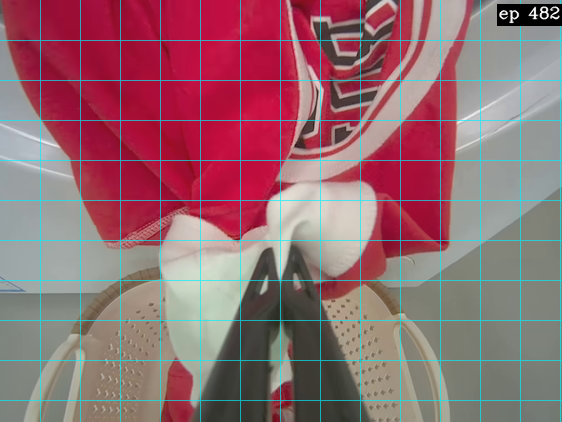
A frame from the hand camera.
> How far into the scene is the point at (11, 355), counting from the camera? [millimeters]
313
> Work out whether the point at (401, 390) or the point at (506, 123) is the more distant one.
point at (401, 390)
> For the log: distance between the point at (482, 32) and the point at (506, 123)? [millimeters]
60
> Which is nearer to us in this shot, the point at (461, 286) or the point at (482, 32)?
point at (482, 32)
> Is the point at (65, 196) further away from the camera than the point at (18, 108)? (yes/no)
yes
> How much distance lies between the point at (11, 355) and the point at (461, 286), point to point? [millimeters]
624
